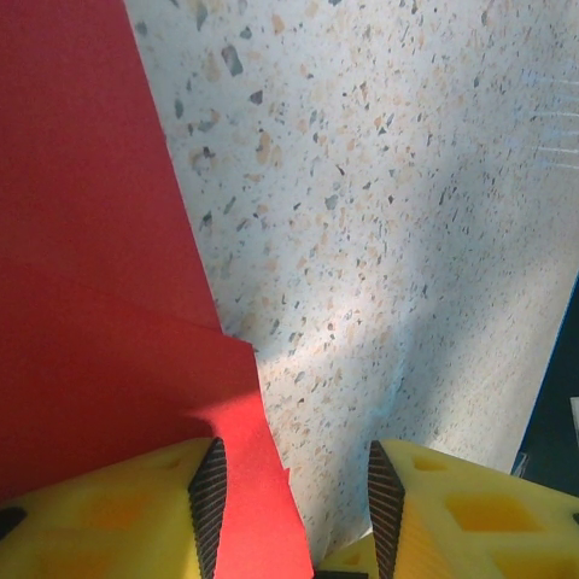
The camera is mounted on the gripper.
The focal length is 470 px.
(1) Measure the sideways offset of the layered red paper at 47,243 from the jaws. [m] Format: JSON Count left as positive.
Solution: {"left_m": 0.032}
(2) camera view, up or down, to get the fingers pointed at the layered red paper at 47,243
Format: JSON
Solution: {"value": "up"}
